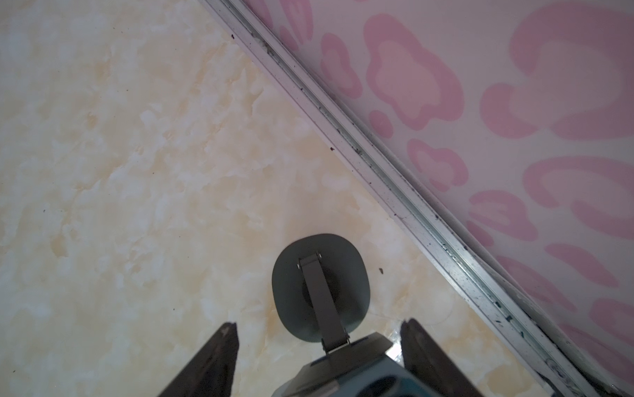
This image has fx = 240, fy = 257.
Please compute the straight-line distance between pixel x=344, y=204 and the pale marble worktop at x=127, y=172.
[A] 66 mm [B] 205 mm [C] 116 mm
B
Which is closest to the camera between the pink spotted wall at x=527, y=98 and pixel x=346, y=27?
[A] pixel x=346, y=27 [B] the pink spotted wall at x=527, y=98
B
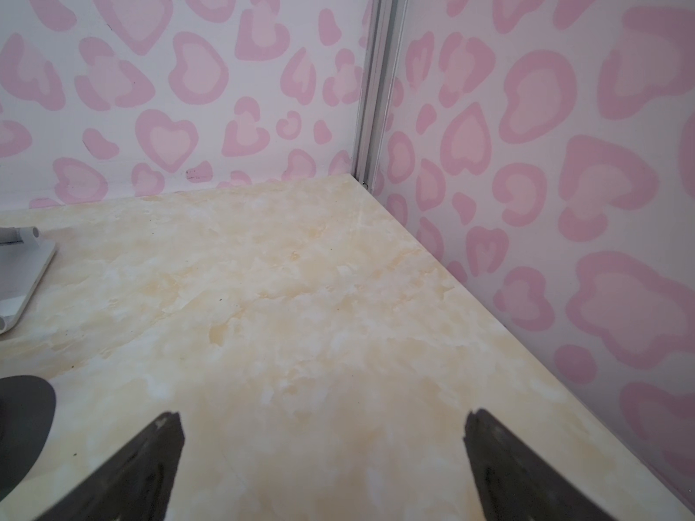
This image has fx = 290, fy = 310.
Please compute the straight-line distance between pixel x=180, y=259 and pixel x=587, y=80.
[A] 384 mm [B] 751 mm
A
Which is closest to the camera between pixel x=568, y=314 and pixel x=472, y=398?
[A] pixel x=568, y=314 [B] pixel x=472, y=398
B
